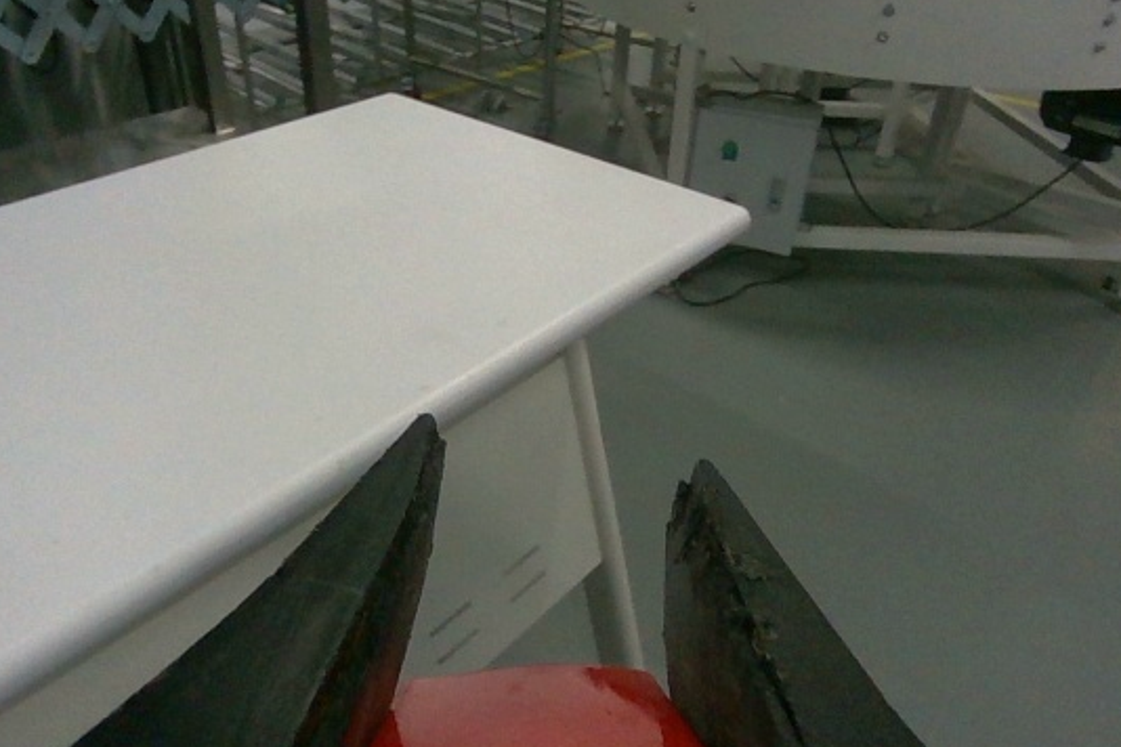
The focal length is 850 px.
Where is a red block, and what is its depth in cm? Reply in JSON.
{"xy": [538, 722], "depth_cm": 7.4}
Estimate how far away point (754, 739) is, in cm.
7.3
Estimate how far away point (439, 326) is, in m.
0.576
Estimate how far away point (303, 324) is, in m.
0.581
